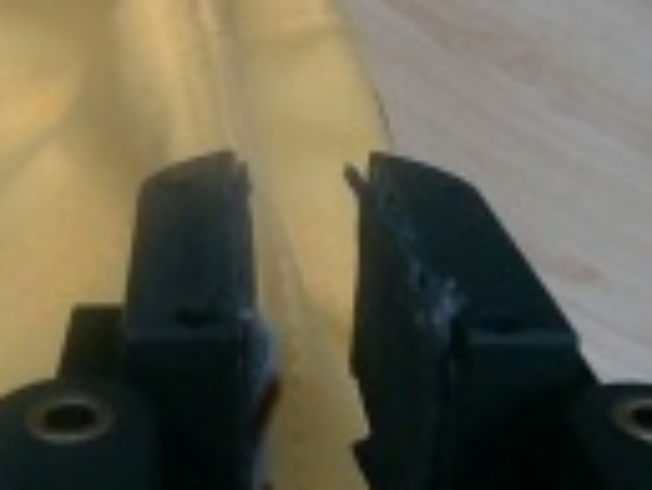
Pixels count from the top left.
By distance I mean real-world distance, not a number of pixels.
point 437,37–point 467,239 distance: 0.269 meters
farther from viewpoint point 543,17 vs point 467,239: point 543,17
distance from point 184,255 to point 568,58: 0.296 meters
point 523,133 depth estimate: 0.340 meters
